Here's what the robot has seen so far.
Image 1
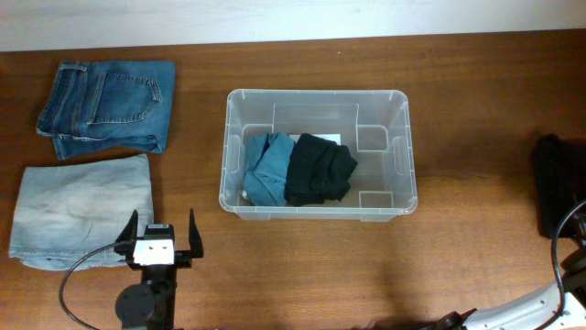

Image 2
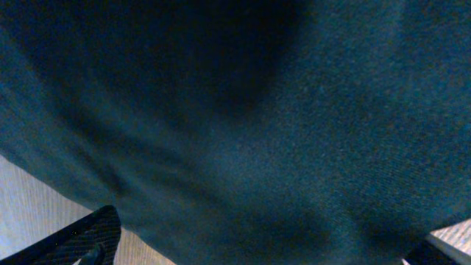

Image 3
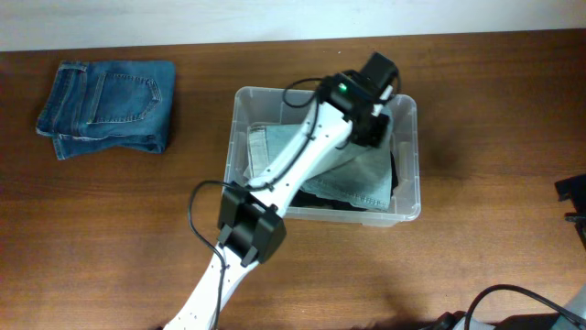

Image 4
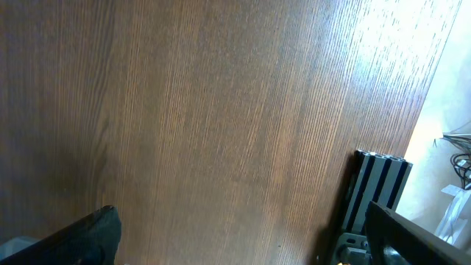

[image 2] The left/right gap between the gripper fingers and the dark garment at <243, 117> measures 0.4cm right.
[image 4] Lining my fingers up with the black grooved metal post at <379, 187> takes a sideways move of 18.0cm right.
